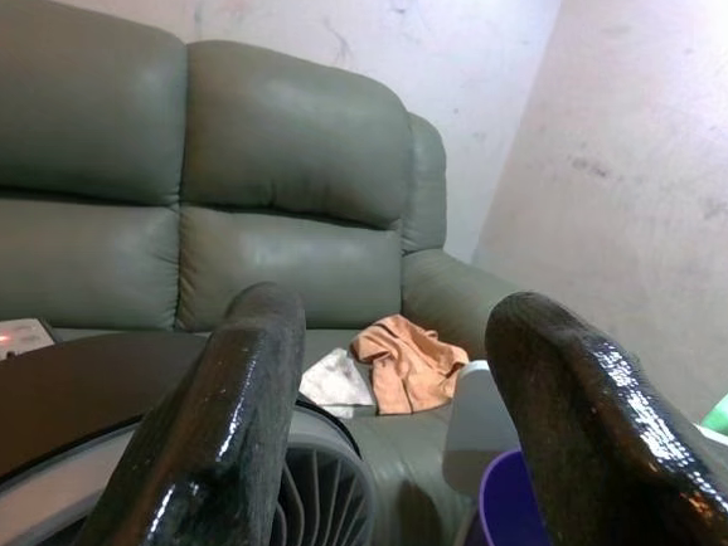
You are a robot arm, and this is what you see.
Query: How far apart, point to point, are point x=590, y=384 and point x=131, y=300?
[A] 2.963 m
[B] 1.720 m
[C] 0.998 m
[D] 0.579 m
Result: [C]
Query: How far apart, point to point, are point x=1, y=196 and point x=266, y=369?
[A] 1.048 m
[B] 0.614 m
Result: [A]
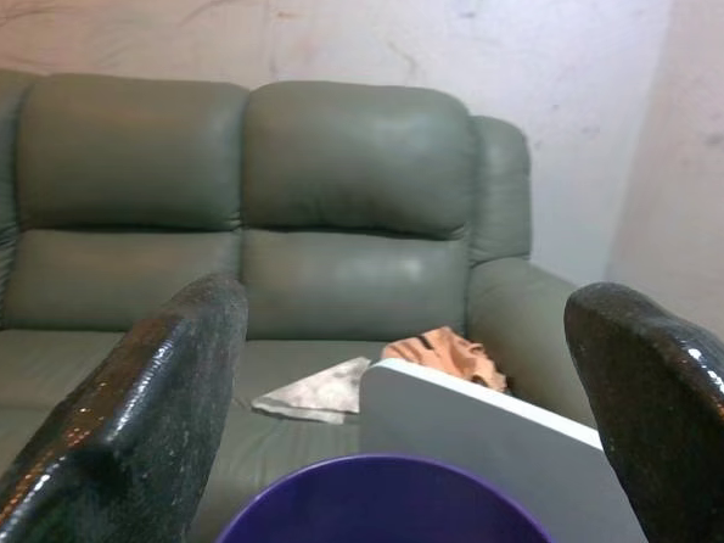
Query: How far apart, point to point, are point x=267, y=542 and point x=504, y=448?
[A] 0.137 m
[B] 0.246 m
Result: [B]
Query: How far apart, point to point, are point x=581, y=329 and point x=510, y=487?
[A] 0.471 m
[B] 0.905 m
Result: [A]
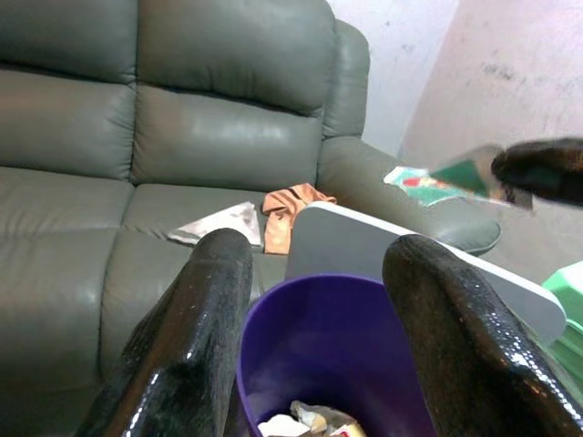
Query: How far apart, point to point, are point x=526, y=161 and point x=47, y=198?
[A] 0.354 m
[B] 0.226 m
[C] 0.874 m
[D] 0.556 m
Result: [C]
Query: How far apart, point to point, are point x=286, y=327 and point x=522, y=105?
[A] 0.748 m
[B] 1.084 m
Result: [B]
